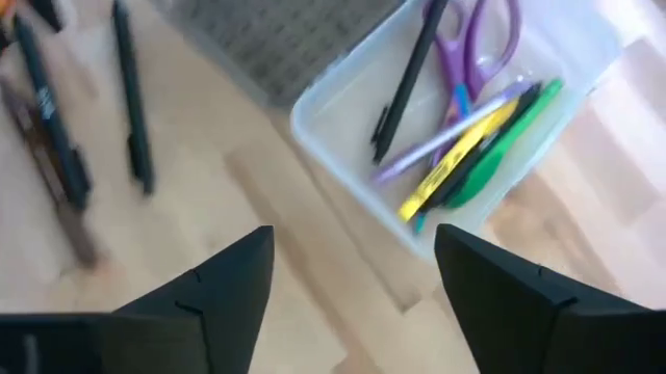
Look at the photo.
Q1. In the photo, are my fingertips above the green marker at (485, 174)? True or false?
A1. False.

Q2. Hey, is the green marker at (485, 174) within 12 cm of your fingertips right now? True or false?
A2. False.

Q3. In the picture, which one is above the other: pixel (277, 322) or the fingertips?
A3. The fingertips.

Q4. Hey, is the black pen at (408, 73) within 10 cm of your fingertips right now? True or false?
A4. False.

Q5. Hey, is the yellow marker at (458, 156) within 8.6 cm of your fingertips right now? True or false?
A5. False.

